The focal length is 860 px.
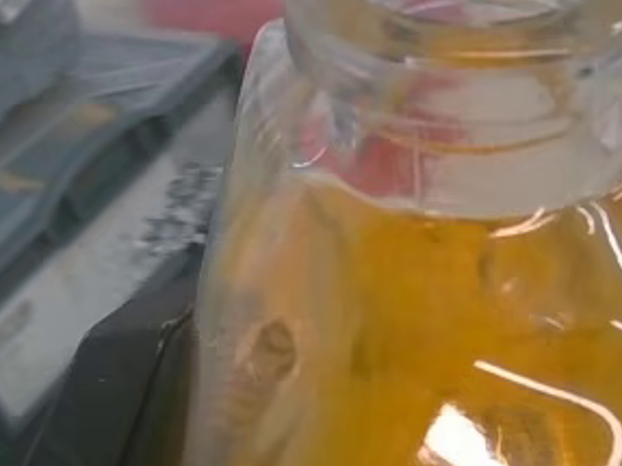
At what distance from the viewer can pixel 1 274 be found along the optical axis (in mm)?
251

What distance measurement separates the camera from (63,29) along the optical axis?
319 mm

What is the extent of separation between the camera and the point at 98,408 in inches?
2.69

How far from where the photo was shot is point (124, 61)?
326mm

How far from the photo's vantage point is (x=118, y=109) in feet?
0.970

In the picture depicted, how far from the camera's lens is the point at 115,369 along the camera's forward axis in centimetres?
7.2

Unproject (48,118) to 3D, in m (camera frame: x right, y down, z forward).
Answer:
(-0.091, -0.040, 0.303)

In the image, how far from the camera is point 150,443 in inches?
2.64

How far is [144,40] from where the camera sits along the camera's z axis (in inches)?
13.37

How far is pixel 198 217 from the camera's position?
1.033ft
